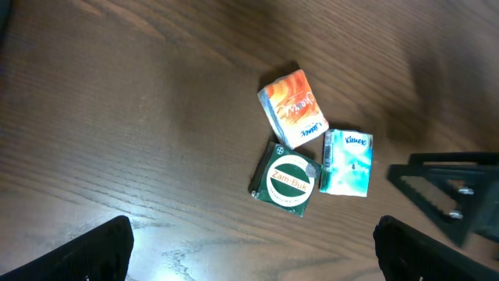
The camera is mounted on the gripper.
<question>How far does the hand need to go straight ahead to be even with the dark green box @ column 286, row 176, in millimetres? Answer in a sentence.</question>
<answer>The approach depth from the fingertips to the dark green box @ column 286, row 176 is about 158 millimetres.</answer>
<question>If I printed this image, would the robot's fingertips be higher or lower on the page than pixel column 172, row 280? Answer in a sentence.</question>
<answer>In the image, the robot's fingertips appear higher than pixel column 172, row 280.</answer>
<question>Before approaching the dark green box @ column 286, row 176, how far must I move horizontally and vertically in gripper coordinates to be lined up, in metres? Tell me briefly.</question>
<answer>Move 0.038 metres to the right and 0.082 metres down.</answer>
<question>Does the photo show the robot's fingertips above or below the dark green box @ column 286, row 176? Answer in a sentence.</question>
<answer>In the photo, the robot's fingertips are below the dark green box @ column 286, row 176.</answer>
